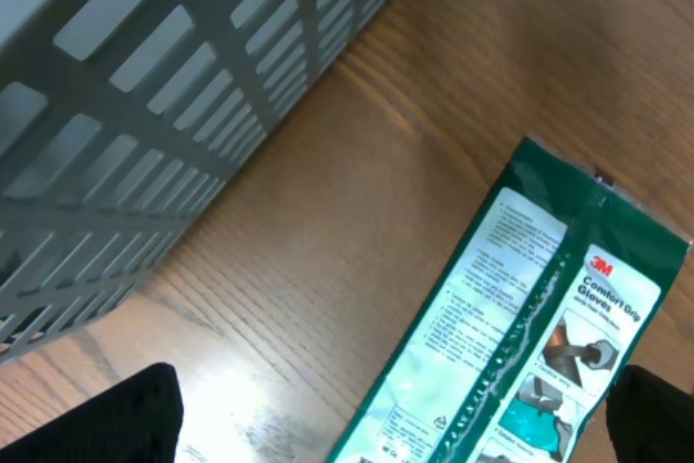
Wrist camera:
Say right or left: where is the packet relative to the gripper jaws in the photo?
right

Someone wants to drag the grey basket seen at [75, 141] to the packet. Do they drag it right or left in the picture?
right

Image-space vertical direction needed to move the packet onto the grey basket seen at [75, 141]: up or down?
up

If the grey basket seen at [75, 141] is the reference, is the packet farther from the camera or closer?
farther

